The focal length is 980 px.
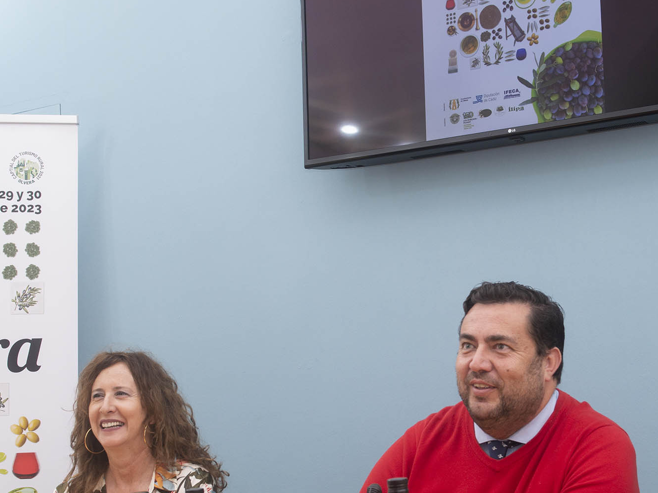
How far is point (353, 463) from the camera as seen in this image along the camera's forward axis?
331 cm

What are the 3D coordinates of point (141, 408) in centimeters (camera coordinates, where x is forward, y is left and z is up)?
(269, 51, -44)

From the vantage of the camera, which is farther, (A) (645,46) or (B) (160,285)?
(B) (160,285)

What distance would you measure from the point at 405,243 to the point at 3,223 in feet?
5.07

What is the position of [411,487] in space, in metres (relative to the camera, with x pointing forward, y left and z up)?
(2.22, -0.19, -0.56)

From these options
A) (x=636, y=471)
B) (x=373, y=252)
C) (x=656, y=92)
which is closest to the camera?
(x=636, y=471)

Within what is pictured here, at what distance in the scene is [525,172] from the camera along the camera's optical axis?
3.12 metres

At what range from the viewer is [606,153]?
299 centimetres

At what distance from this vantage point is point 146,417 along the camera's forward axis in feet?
8.86

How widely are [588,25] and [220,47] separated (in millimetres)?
1453

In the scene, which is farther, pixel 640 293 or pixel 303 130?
pixel 303 130

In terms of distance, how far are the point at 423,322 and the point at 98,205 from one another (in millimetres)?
1504

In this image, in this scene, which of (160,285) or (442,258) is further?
(160,285)

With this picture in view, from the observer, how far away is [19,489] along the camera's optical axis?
3.60 metres

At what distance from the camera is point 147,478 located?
266 cm

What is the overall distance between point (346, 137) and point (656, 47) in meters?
1.05

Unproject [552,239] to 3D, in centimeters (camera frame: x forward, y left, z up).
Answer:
(304, -70, 2)

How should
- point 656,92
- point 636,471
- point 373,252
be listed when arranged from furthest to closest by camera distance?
point 373,252, point 656,92, point 636,471

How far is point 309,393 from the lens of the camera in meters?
3.44

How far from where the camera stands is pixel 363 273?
338 cm

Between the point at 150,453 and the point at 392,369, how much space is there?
3.03 ft

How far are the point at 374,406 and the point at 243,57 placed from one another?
1.40m

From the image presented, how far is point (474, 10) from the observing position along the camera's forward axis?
10.4 feet
